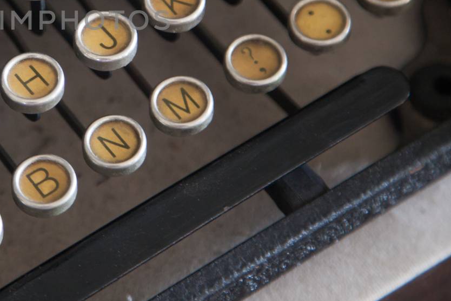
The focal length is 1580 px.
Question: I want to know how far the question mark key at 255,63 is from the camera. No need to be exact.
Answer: I'd estimate 380 millimetres.

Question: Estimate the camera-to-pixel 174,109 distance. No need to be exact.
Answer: Close to 371 millimetres.

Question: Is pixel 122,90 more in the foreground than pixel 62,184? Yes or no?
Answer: no

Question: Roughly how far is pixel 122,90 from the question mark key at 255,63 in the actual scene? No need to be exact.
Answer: approx 53 millimetres

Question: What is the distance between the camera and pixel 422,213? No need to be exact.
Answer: I'd say 389 millimetres.

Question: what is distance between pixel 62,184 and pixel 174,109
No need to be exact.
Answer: About 32 millimetres.

